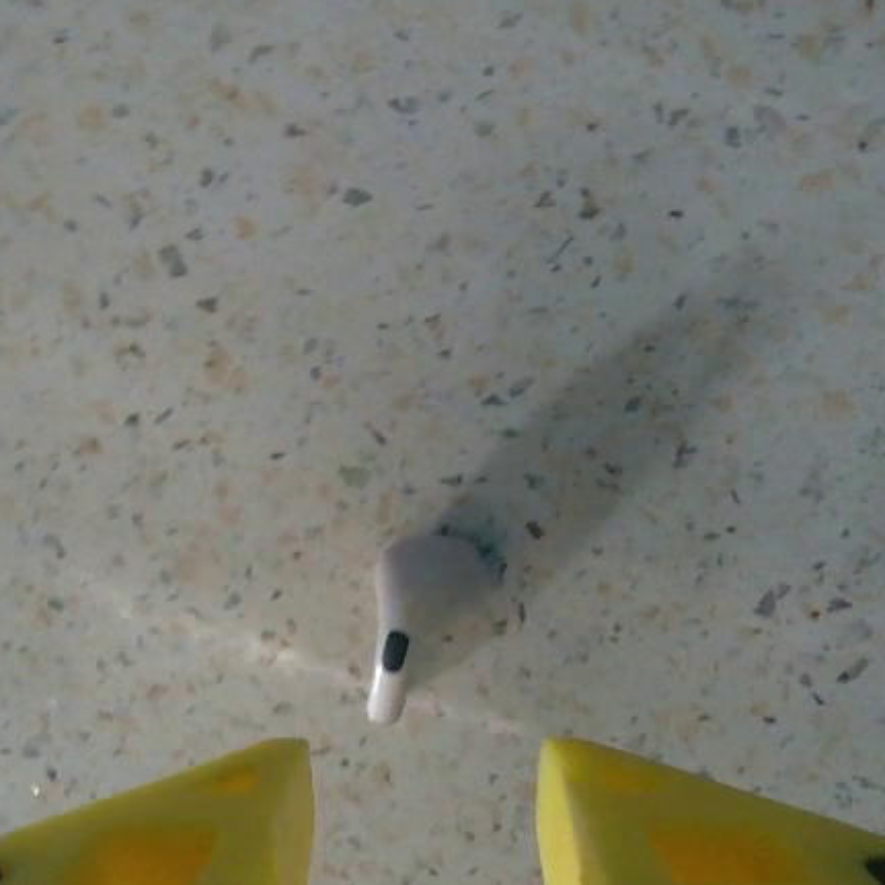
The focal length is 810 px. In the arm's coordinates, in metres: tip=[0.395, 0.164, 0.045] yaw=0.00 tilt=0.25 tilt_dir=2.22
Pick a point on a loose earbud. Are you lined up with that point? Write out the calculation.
Loose earbud: pixel (426, 590)
Going straight down, the gripper lands at: (454, 646)
Offset right in the image ≈ -0.003 m
Offset up in the image ≈ 0.013 m
Image right, in the arm's axes = (cos(yaw), sin(yaw)) = (cos(0.00), sin(0.00)) = (1.000, 0.000)
Image up, in the arm's axes = (-sin(yaw), cos(yaw)) = (0.000, 1.000)
Move = offset right * image right + offset up * image up = -0.003 * (1.000, 0.000) + 0.013 * (0.000, 1.000) = (-0.003, 0.013) m
New position = tip + move = (0.395, 0.164) + (-0.003, 0.013) = (0.392, 0.177) m
Distance to move = sqrt((-0.003)^2 + 0.013^2) = 0.013 m
Lined up (within 0.02 m)? 0.013 < 0.02, so yes
